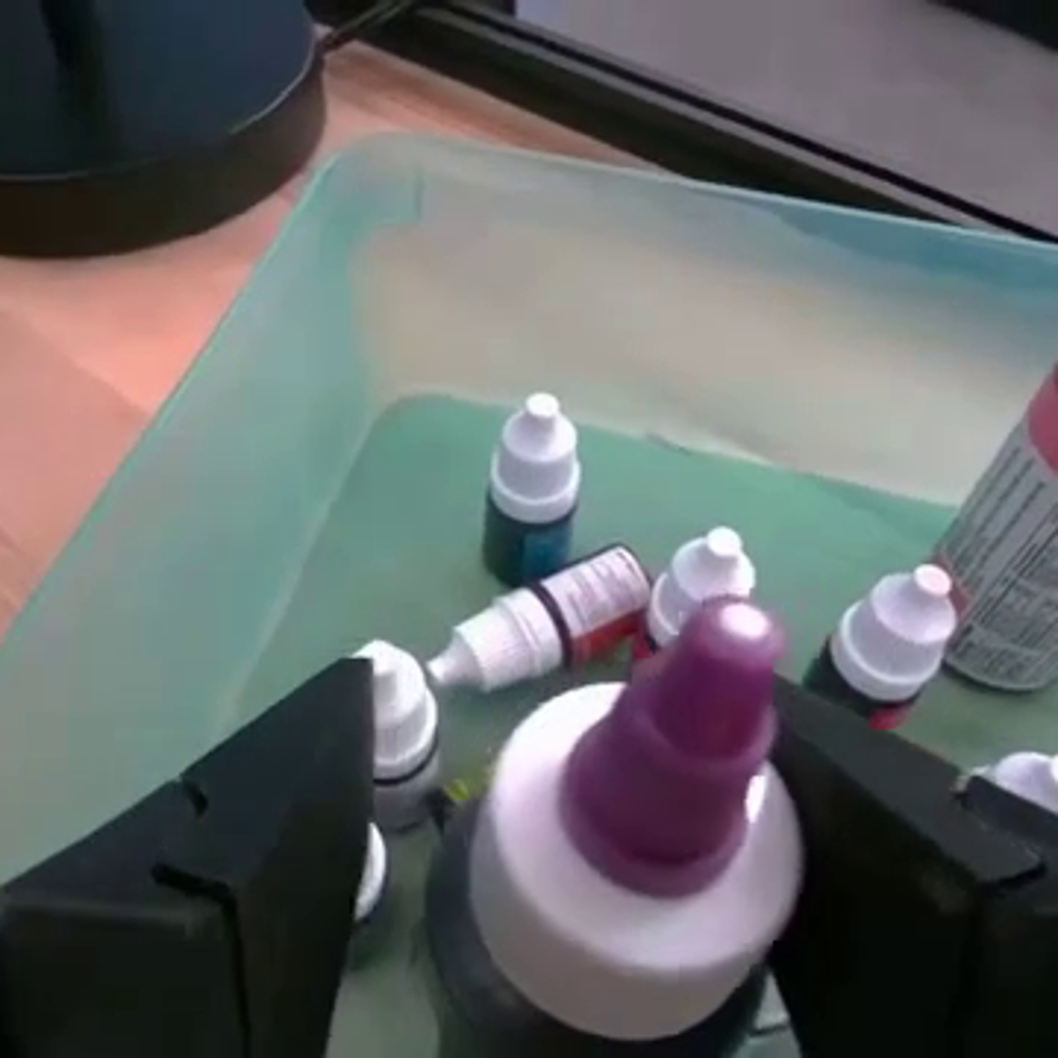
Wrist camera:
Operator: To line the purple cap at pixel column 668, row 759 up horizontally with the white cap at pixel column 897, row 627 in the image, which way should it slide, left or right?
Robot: right
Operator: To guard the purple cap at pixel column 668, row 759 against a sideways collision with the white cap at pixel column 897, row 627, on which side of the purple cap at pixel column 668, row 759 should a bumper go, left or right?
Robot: right
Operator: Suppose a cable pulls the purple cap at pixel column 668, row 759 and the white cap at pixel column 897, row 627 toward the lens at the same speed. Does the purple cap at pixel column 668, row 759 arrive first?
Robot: yes
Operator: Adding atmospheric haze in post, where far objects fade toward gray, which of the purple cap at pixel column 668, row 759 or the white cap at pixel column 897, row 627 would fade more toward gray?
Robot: the white cap
